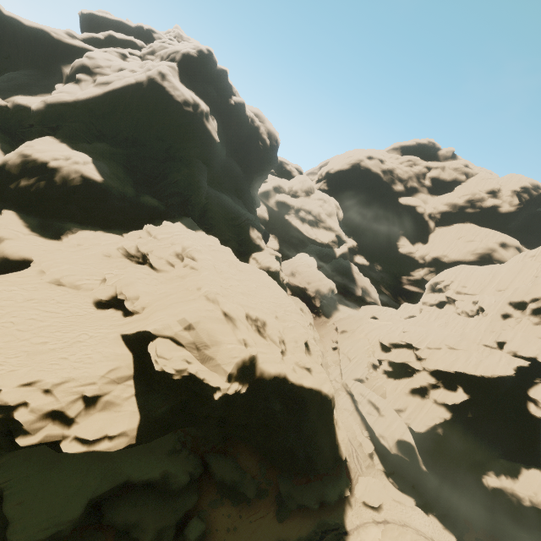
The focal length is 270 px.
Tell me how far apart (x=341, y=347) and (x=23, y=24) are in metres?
73.7

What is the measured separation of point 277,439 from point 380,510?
1729 cm

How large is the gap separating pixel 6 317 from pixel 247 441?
21.6 meters

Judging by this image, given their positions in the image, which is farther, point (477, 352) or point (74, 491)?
point (477, 352)

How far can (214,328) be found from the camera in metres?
21.6

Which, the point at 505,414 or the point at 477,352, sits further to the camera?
the point at 477,352

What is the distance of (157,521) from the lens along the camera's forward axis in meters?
22.6

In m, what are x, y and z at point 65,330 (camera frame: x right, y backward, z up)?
(-12.89, -17.02, -3.75)

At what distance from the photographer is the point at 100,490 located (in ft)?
68.7

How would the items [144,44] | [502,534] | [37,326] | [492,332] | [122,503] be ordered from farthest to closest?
[144,44] > [492,332] > [502,534] > [122,503] > [37,326]

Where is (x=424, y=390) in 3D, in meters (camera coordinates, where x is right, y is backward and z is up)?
(22.81, -40.00, -17.81)

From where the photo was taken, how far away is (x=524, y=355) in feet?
121

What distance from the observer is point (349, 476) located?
3291cm

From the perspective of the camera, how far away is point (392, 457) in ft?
121

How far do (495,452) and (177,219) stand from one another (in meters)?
53.0

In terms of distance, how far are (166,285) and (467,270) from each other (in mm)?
64788

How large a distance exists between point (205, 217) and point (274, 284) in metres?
17.7

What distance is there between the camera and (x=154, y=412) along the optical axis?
17.3 m

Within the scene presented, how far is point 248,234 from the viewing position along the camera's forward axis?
176 feet

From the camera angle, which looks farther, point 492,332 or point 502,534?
point 492,332

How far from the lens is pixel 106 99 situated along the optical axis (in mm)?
38406

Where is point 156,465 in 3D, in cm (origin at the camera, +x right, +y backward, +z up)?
(-1015, -2416, -1740)

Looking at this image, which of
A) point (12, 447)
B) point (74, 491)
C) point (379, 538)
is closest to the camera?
point (12, 447)
